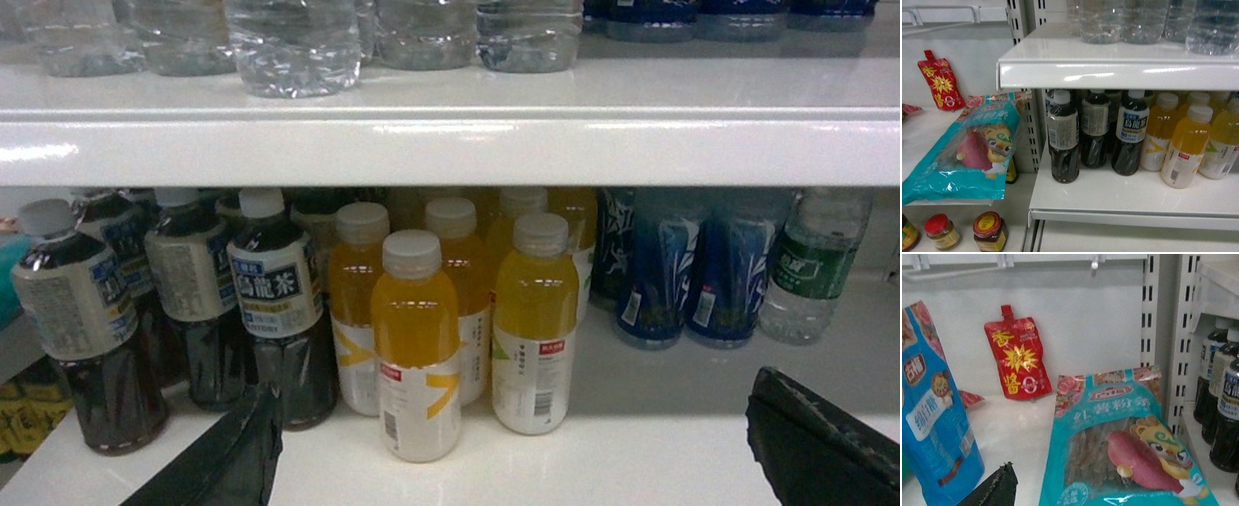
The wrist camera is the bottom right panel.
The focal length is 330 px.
the blue bag at (x=920, y=398) depth along approach from the gripper tips - 9 inches.
fingertips to the teal snack bag at (x=1127, y=462) along approach axis - 9 inches.
L/R offset from the fingertips to the blue bag at (x=920, y=398) - Left 9 inches.
